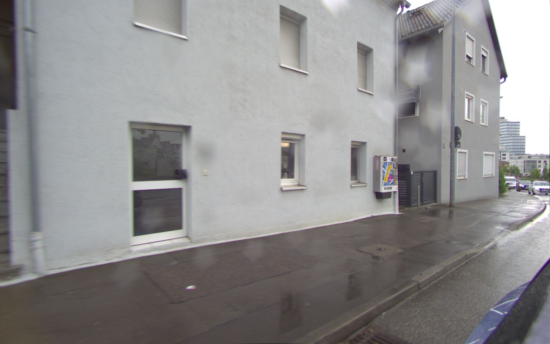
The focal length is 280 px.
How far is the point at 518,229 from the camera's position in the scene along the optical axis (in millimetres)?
7664

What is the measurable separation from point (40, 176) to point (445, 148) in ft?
43.9

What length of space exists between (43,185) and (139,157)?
1258 mm

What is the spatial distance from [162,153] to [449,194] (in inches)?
487

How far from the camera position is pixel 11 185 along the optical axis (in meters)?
3.36

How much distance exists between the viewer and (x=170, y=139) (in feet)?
15.7

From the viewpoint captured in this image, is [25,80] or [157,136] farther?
[157,136]

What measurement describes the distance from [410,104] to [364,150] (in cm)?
656

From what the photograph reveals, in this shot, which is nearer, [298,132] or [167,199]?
[167,199]

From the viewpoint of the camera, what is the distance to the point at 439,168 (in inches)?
473

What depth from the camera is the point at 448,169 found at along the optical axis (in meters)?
12.3

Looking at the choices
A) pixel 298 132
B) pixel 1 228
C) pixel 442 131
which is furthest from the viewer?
pixel 442 131

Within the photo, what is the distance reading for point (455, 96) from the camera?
1118 centimetres

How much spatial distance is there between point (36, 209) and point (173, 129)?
2.14 metres

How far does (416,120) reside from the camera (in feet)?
42.0

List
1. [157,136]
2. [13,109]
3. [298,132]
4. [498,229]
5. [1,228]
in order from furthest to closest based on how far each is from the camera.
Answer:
[498,229] > [298,132] > [157,136] > [1,228] > [13,109]

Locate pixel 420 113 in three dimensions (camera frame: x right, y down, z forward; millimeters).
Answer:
(6654, -2349, 12672)

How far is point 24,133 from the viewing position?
3453mm

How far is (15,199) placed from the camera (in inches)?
133

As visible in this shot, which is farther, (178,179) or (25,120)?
(178,179)

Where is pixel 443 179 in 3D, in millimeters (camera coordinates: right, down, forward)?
(7299, 432, 12039)

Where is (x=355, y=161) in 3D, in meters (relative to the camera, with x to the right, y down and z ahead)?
(2.45, -0.20, 8.31)

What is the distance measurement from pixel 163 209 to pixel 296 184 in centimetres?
307
